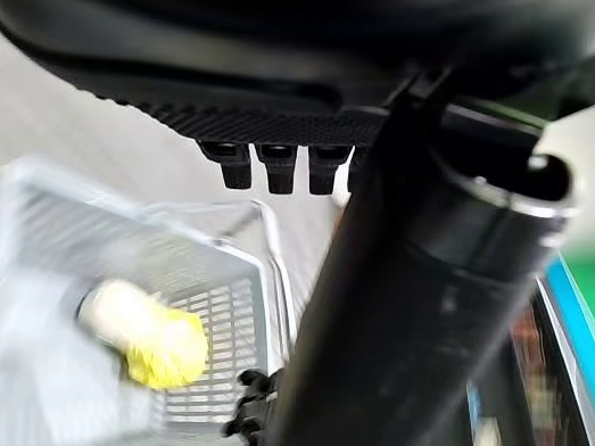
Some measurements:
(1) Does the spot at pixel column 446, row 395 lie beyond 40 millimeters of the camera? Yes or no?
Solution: yes
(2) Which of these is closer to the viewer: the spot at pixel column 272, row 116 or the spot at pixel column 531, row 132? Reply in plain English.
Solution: Comparing the spot at pixel column 272, row 116 and the spot at pixel column 531, row 132, the smaller distance from the camera belongs to the spot at pixel column 531, row 132.
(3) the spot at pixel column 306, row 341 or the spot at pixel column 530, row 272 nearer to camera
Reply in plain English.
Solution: Of the spot at pixel column 306, row 341 and the spot at pixel column 530, row 272, the shallower in depth is the spot at pixel column 530, row 272.
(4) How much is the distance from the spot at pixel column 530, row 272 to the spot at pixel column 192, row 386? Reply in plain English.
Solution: The spot at pixel column 192, row 386 lies at a distance from the spot at pixel column 530, row 272 of about 549 millimeters.
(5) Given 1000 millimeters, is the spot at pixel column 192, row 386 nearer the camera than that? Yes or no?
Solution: yes
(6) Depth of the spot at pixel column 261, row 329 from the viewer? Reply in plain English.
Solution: From the lens, the spot at pixel column 261, row 329 is about 518 millimeters away.
